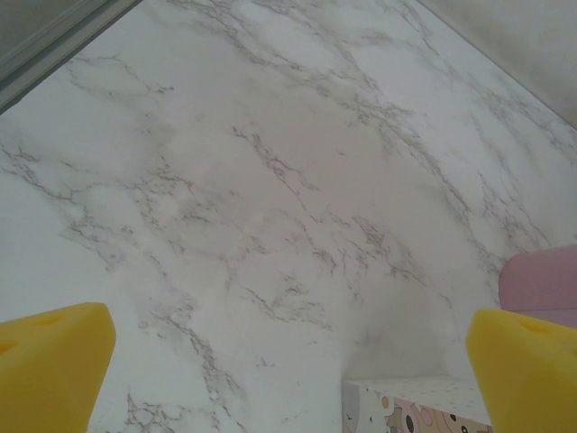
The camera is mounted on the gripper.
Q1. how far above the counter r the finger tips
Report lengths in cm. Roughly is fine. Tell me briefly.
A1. The tips are 19 cm up.

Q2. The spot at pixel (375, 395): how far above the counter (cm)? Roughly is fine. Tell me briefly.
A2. It's 5 cm up.

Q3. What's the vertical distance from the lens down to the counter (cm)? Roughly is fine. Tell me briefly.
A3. It's 29 cm up.

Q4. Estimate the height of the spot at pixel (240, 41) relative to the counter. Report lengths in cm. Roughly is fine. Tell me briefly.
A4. It's 0 cm up.

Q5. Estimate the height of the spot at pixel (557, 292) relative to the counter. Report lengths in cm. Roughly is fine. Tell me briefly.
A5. Its height is 6 cm.

